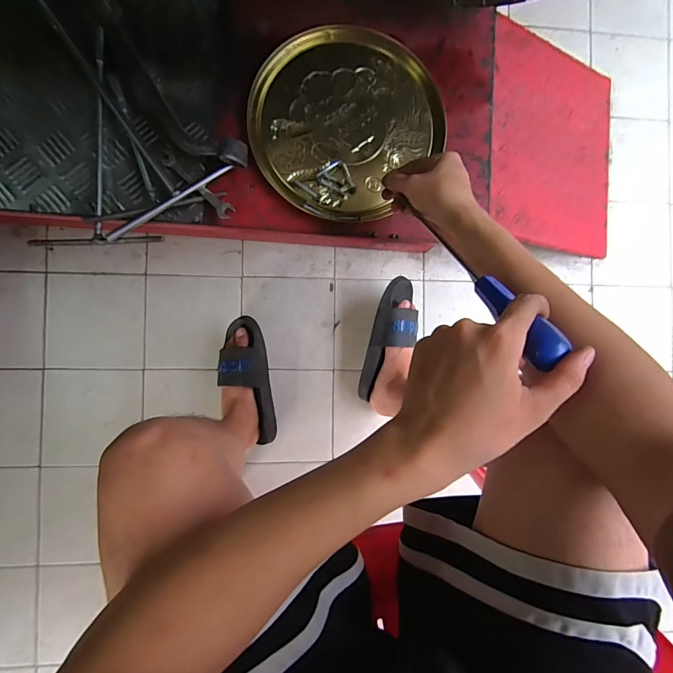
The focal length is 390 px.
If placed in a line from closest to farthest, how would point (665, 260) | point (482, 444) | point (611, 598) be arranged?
point (482, 444), point (611, 598), point (665, 260)

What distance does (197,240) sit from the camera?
837 millimetres

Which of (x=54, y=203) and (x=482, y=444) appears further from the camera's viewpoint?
(x=54, y=203)

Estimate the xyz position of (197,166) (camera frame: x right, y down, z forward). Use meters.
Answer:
(-0.184, -0.225, 0.513)

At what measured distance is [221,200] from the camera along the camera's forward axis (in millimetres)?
506

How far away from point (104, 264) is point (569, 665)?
955 mm

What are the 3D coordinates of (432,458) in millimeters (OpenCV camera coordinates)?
(59, 75, 238)

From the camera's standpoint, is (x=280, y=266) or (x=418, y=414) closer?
(x=418, y=414)

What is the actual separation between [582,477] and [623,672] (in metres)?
0.196

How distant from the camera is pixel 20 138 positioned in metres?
0.498

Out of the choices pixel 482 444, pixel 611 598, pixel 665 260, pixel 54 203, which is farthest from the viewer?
pixel 665 260

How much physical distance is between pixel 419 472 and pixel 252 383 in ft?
1.811

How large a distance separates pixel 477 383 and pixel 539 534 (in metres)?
0.191

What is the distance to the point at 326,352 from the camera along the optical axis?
84.7 cm

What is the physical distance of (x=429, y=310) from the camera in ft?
2.818

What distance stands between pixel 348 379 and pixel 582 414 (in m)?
0.571

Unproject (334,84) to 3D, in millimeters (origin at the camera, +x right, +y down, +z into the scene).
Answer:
(-3, -343, 526)

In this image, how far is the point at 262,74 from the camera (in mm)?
521

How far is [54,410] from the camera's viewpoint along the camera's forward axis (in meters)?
0.789

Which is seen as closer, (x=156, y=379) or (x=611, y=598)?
(x=611, y=598)

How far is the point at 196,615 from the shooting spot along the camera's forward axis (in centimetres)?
22.3

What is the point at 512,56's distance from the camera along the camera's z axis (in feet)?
2.494

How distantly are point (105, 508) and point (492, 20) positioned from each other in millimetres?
756
